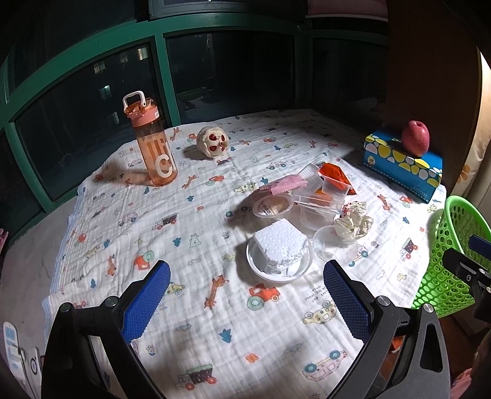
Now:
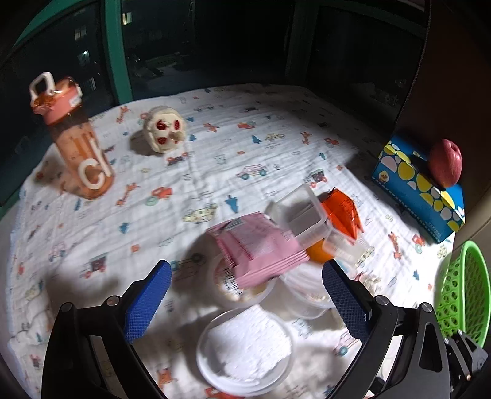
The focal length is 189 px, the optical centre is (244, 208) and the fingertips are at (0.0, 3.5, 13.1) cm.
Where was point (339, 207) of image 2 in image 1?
[330, 170]
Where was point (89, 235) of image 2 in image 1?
[160, 205]
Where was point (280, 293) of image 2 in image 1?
[299, 217]
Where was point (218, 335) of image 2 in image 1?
[261, 235]
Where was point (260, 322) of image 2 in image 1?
[287, 226]
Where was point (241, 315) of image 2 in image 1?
[274, 223]
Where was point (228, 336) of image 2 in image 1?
[267, 234]
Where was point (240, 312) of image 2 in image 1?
[274, 222]
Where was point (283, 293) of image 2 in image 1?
[300, 214]
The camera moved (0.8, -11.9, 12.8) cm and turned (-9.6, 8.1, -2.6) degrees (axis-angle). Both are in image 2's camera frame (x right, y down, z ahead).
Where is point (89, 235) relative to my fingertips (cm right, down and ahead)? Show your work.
Match in image 1: (160, 205)
Lens distortion: too large to triangulate
Depth ≈ 21.7 cm
Right of the camera ≈ -24.2 cm
Down from the camera ≈ 4.2 cm
From the fingertips = (right, down, depth) - fingertips = (-24.2, 4.2, 21.7) - (0.0, 3.5, 13.1) = (-24.2, 0.7, 8.6) cm
Between the fingers? no
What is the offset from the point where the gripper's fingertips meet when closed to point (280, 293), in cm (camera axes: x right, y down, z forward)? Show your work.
Match in image 1: (299, 217)
Lens distortion: too large to triangulate
Depth ≈ 17.3 cm
Right of the camera ≈ 3.6 cm
Down from the camera ≈ 8.5 cm
From the fingertips = (right, down, depth) - fingertips = (3.6, 8.5, 17.3) - (0.0, 3.5, 13.1) = (3.6, 5.0, 4.2) cm
Between the fingers? no
